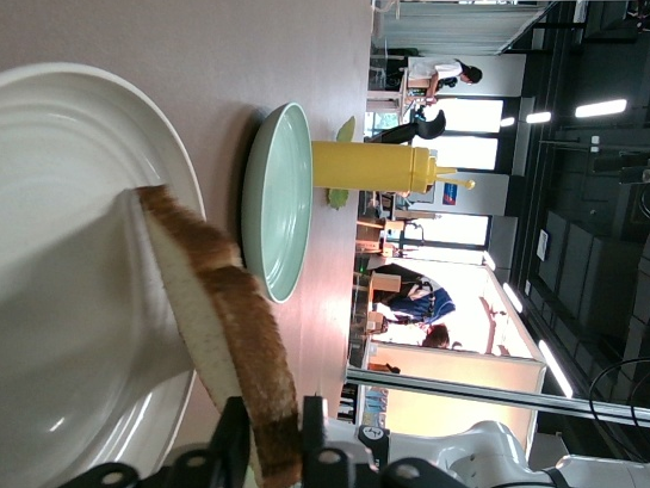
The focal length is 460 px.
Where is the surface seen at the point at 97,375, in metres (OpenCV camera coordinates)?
(-0.102, 0.059, 0.202)

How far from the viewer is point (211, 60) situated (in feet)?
1.055

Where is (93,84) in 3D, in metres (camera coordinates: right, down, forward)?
(-0.088, -0.061, 0.172)

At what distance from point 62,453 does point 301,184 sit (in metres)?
0.416

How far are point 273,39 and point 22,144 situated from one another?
1.151 feet

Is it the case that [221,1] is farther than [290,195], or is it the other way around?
[290,195]

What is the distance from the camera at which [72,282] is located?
182 mm

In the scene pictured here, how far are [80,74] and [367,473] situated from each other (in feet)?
0.517

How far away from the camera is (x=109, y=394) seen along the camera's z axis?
213 millimetres

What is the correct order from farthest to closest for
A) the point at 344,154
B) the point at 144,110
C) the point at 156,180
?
the point at 344,154 > the point at 156,180 > the point at 144,110

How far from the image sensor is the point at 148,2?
238 millimetres

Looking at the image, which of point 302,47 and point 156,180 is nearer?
point 156,180

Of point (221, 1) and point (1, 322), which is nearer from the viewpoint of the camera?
point (1, 322)

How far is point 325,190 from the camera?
848 mm

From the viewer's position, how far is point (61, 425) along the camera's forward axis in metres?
0.182

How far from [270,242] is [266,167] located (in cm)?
12.5

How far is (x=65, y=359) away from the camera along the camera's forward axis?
0.180 m

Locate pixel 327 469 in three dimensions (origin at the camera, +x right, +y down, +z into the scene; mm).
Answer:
(1, 55, 112)

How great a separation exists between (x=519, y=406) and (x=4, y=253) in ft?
5.217

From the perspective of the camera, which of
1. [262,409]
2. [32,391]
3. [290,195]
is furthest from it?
[290,195]

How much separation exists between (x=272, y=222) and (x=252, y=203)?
0.359 feet

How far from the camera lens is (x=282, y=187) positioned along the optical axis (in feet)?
1.706

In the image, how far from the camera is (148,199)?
0.657ft
